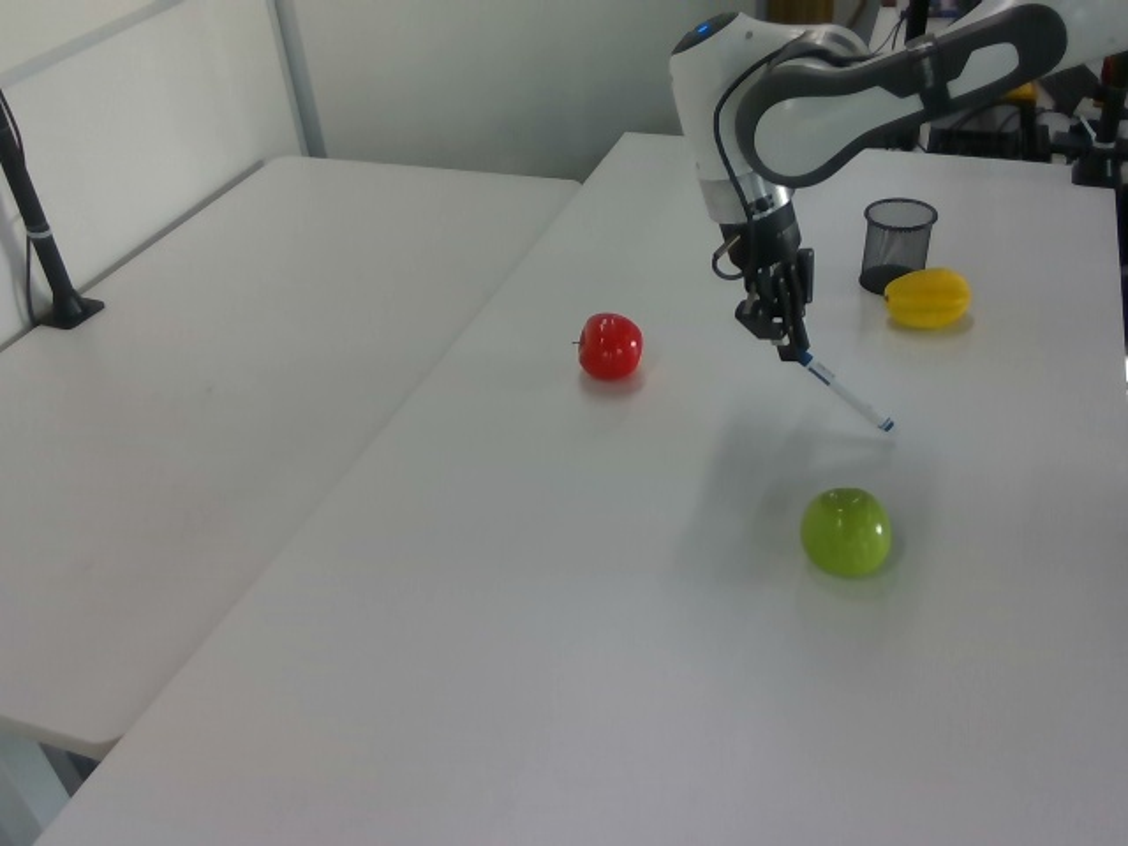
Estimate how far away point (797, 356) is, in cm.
114.2
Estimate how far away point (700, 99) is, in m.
0.978
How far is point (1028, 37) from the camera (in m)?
0.809
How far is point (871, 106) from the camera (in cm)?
85.8
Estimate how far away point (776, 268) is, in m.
1.094
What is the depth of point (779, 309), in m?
1.106
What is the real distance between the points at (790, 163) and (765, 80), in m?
0.072
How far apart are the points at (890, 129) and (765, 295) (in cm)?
25.1
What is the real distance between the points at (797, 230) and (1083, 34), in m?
0.317
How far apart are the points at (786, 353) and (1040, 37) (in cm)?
41.1
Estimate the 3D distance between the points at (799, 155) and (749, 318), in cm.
22.6
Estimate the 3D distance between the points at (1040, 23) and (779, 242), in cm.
31.3
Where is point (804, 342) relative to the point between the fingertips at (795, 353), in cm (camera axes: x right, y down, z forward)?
0.9, -1.1, -0.4
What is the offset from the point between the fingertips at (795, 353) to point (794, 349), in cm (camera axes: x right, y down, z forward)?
-0.7, -0.2, -2.3
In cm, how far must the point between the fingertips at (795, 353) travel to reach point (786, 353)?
2.8
